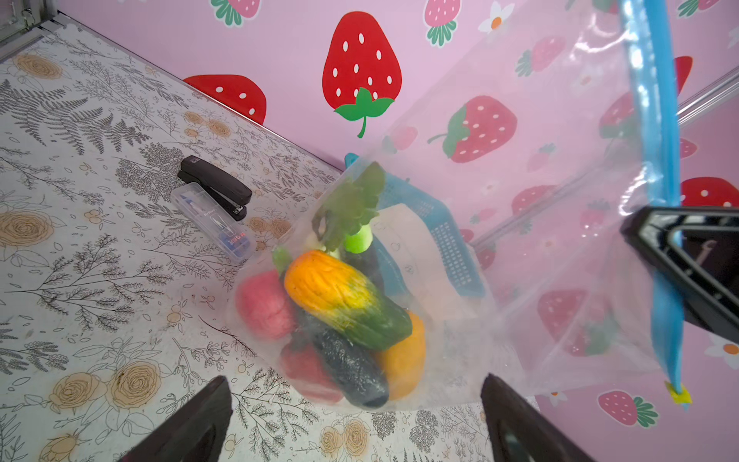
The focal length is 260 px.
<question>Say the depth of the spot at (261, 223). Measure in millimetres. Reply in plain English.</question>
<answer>The spot at (261, 223) appears at a camera distance of 436 mm.</answer>
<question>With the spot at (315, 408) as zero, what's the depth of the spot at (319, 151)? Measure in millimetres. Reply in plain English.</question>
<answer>The spot at (319, 151) is more remote from the camera than the spot at (315, 408) by 321 mm.</answer>
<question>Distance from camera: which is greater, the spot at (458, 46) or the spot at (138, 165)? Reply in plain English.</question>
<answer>Between the spot at (458, 46) and the spot at (138, 165), the object deeper in the scene is the spot at (458, 46).</answer>
